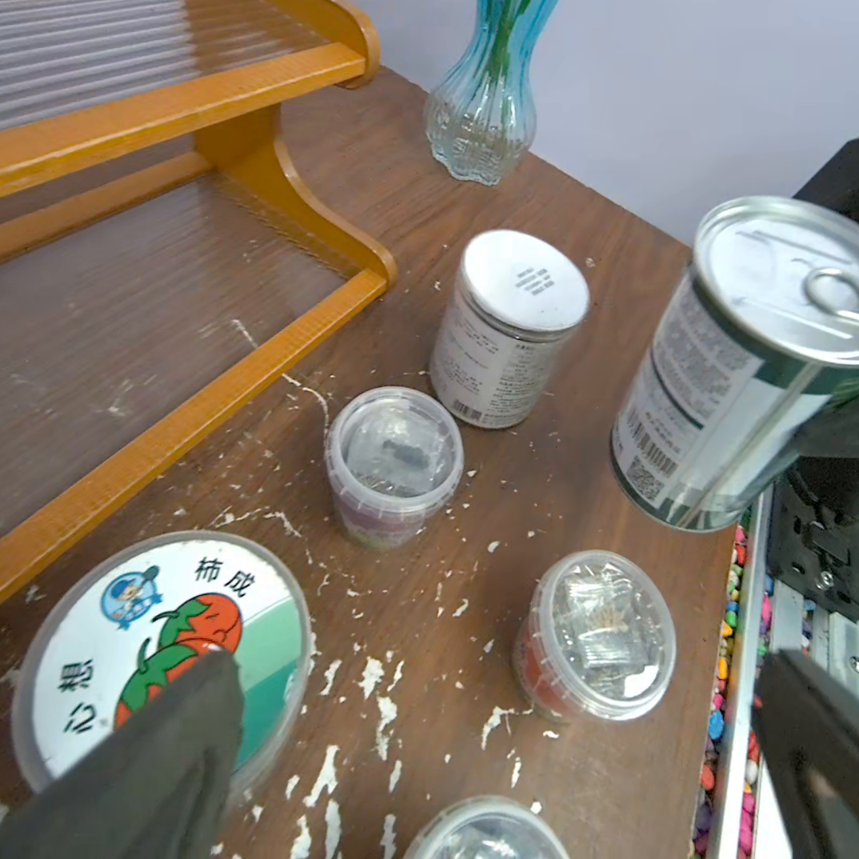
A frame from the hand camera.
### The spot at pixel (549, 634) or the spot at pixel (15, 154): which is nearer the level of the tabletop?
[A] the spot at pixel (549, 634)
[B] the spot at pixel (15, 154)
A

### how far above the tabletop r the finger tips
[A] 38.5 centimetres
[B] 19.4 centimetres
B

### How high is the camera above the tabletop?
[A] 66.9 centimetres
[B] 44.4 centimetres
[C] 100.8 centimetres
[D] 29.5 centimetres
D

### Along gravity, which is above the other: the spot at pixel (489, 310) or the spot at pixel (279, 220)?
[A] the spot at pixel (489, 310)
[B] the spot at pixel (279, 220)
A

